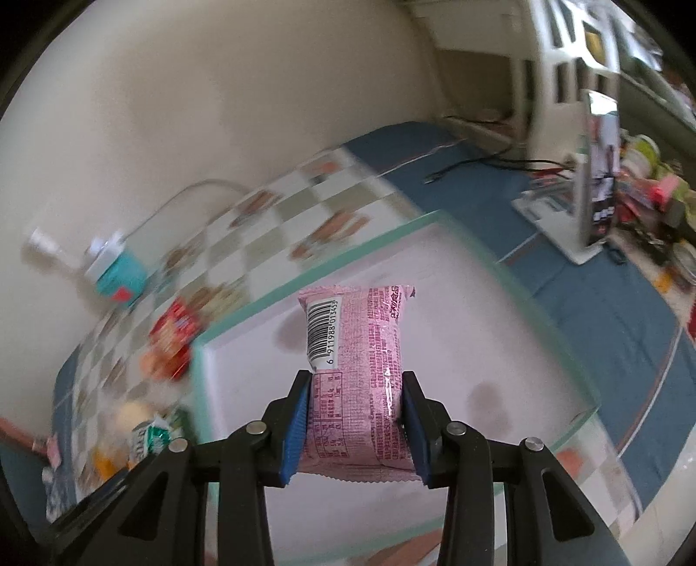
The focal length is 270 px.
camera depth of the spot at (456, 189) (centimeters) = 30.1
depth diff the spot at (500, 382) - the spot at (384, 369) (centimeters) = 7.0
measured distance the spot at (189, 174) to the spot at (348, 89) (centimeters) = 33.1
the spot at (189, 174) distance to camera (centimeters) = 37.2
